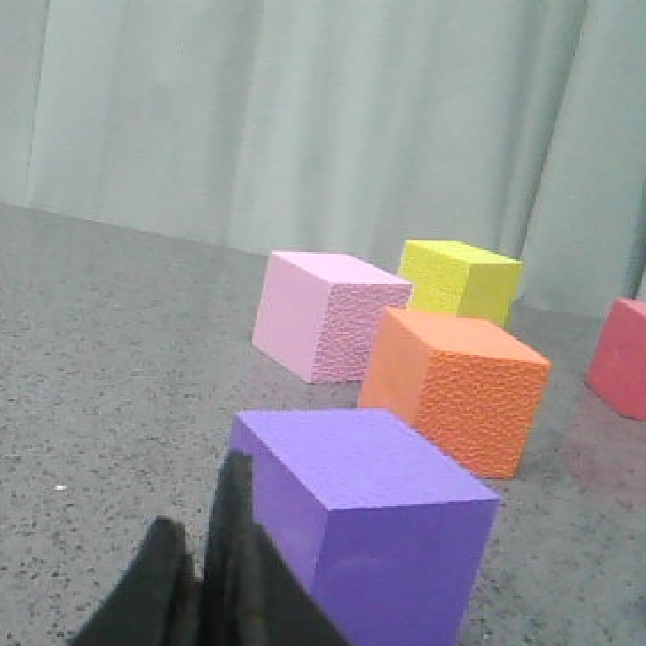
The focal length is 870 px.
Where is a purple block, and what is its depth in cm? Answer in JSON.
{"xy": [378, 522], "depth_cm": 23.6}
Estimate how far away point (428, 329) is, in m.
0.41
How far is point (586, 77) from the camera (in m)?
0.71
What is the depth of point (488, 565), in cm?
33.6
